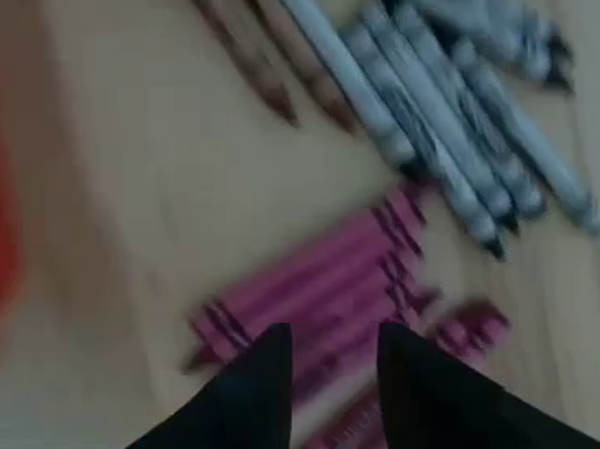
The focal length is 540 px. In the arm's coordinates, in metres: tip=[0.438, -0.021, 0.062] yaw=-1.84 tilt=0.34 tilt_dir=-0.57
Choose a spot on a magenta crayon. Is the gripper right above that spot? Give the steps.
Magenta crayon: at (389, 223)
Spot straight below the gripper: (299, 304)
Error right in the picture: about 0.029 m
Error up in the picture: about 0.026 m
Picture right, in the arm's axes = (cos(yaw), sin(yaw)) = (cos(-1.84), sin(-1.84)) = (-0.266, -0.964)
Picture up, in the arm's axes = (-sin(yaw), cos(yaw)) = (0.964, -0.266)
Move = error right * picture right + error up * picture up = 0.029 * (-0.266, -0.964) + 0.026 * (0.964, -0.266) = (0.017, -0.035) m
Goal = tip + move = (0.438, -0.021) + (0.017, -0.035) = (0.455, -0.056) m
Distance to move = sqrt(0.017^2 + (-0.035)^2) = 0.039 m
Lined up (within 0.02 m)? 0.039 >= 0.02, so no
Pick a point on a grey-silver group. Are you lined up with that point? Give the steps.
Grey-silver group: at (445, 23)
Spot straight below the gripper: (299, 304)
Error right in the picture: about 0.047 m
Error up in the picture: about 0.091 m
Picture right, in the arm's axes = (cos(yaw), sin(yaw)) = (cos(-1.84), sin(-1.84)) = (-0.266, -0.964)
Picture up, in the arm's axes = (-sin(yaw), cos(yaw)) = (0.964, -0.266)
Move = error right * picture right + error up * picture up = 0.047 * (-0.266, -0.964) + 0.091 * (0.964, -0.266) = (0.075, -0.070) m
Goal = tip + move = (0.438, -0.021) + (0.075, -0.070) = (0.513, -0.091) m
Distance to move = sqrt(0.075^2 + (-0.070)^2) = 0.103 m
Lined up (within 0.02 m)? 0.103 >= 0.02, so no
